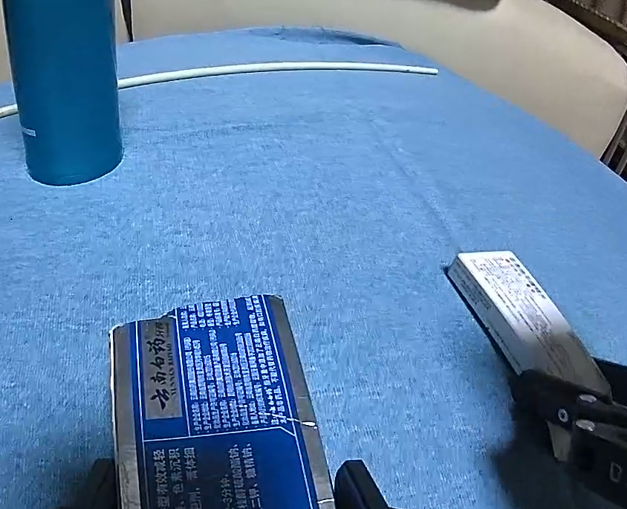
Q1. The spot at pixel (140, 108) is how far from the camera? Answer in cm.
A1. About 35 cm

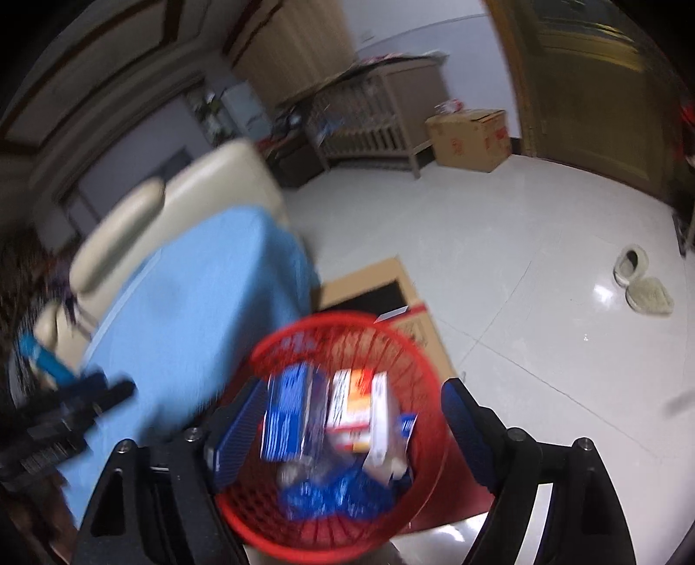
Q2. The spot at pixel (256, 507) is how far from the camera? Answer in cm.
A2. About 20 cm

